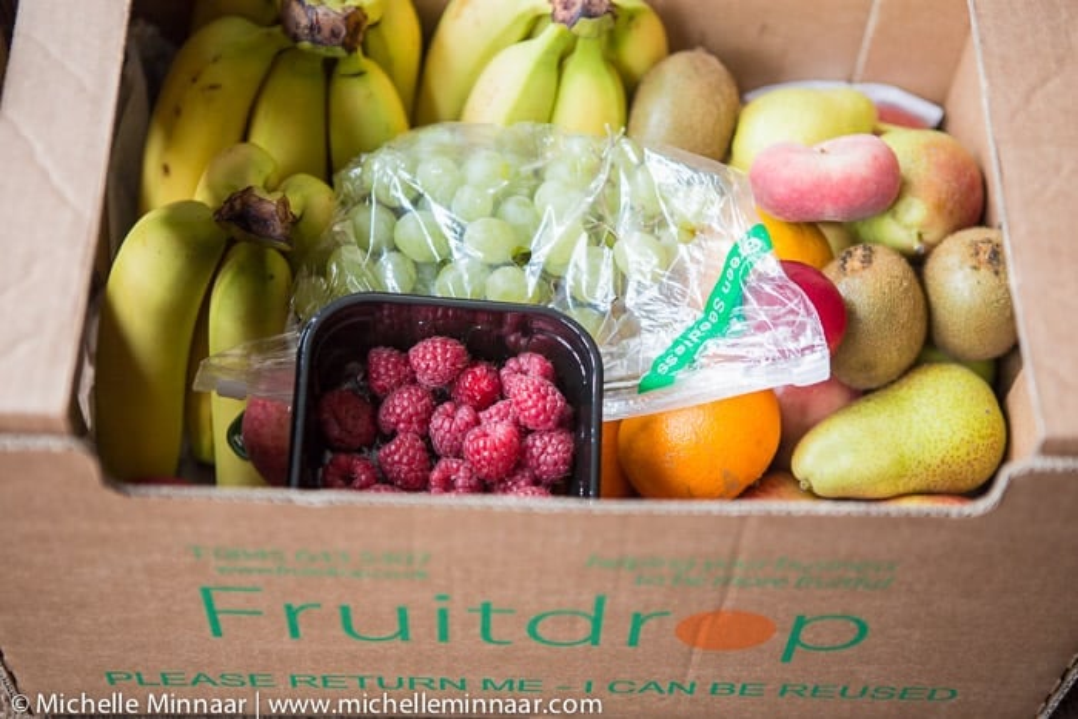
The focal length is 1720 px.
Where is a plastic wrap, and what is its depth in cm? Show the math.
Position in the image: (576, 253)
Opposite edges: (341, 197), (816, 317)
Apparent size = √((816 − 341)² + (317 − 197)²) = 490 px
Actual size ≈ 23.3 cm
Depth = focal length × actual size / apparent size = 1720 × 23.3 / 490 = 81.8 cm
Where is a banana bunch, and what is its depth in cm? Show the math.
Position in the image: (199, 310)
Opposite edges: (119, 479), (270, 156)
Apparent size = √((270 − 119)² + (479 − 156)²) = 357 px
Actual size ≈ 16.4 cm
Depth = focal length × actual size / apparent size = 1720 × 16.4 / 357 = 79.0 cm
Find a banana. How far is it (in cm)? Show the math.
Position in the image: (150, 336)
Opposite edges: (125, 478), (180, 200)
Apparent size = √((180 − 125)² + (478 − 200)²) = 283 px
Actual size ≈ 12.8 cm
Depth = focal length × actual size / apparent size = 1720 × 12.8 / 283 = 77.8 cm
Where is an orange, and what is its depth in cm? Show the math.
Position in the image: (701, 447)
Opposite edges: (621, 467), (780, 428)
Apparent size = √((780 − 621)² + (467 − 428)²) = 164 px
Actual size ≈ 7.4 cm
Depth = focal length × actual size / apparent size = 1720 × 7.4 / 164 = 77.6 cm
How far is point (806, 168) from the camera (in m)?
0.822
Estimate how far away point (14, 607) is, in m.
0.716
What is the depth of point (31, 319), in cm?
64.2
